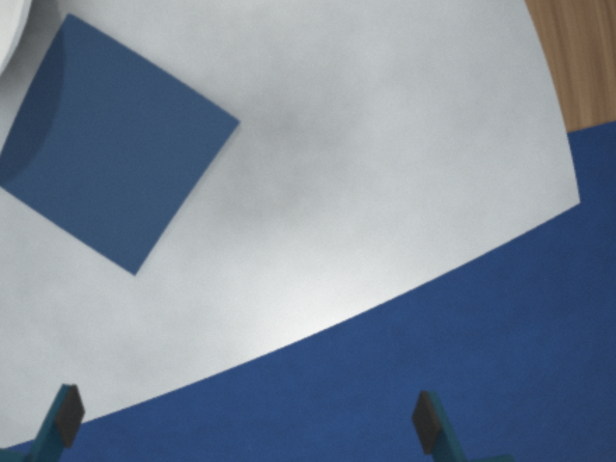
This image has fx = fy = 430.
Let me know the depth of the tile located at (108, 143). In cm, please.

approximately 16.3 cm

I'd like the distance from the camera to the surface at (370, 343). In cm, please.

approximately 107.0 cm

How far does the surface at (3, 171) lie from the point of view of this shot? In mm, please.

approximately 161 mm

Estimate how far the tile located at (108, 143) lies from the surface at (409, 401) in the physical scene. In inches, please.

approximately 47.4 in

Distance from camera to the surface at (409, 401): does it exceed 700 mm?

yes

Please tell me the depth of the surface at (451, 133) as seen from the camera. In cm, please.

approximately 17.8 cm

